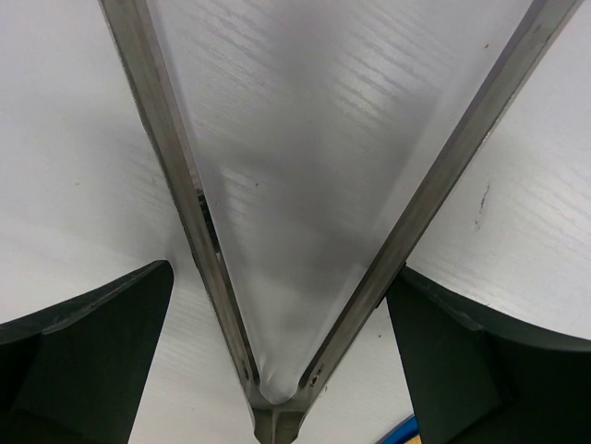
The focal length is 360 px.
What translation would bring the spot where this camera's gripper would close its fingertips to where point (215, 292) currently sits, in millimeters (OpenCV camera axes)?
(-28, 12, 9)

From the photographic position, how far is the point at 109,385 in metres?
0.101

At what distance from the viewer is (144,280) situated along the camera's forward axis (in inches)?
4.93

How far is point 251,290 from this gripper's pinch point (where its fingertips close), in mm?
18

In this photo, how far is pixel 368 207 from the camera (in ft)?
0.453

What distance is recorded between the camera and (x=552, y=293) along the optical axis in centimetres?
15.2

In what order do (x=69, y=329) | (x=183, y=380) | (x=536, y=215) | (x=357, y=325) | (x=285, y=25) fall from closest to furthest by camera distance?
(x=69, y=329), (x=285, y=25), (x=536, y=215), (x=357, y=325), (x=183, y=380)

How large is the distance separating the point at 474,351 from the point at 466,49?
0.300ft

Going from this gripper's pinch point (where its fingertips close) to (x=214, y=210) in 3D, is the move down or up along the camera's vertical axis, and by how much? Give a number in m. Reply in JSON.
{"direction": "up", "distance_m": 0.024}

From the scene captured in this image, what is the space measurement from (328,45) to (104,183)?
0.096 metres

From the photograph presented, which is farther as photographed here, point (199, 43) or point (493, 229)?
point (493, 229)

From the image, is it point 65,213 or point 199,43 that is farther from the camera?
point 65,213

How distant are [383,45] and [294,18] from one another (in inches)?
1.16

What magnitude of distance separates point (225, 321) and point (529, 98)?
0.147m

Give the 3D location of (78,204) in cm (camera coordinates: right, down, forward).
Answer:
(-8.5, -0.9, 14.3)

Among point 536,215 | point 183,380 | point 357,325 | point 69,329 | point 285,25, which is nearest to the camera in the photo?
point 69,329

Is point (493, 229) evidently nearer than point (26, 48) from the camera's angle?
No

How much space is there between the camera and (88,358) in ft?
0.298

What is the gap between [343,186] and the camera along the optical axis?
5.30 inches

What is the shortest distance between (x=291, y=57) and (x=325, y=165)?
0.123ft

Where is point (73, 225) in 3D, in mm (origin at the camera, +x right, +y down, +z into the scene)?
(-90, -1, 147)

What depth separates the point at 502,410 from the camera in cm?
6.7

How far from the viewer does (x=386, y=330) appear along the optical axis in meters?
0.165

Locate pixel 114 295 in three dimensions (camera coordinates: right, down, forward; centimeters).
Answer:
(-5.2, 2.0, 10.5)

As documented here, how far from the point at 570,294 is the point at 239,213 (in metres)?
0.143

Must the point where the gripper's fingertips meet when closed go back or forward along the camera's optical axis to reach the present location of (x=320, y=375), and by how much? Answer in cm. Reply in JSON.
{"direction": "forward", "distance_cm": 2.9}

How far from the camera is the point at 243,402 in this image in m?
0.190
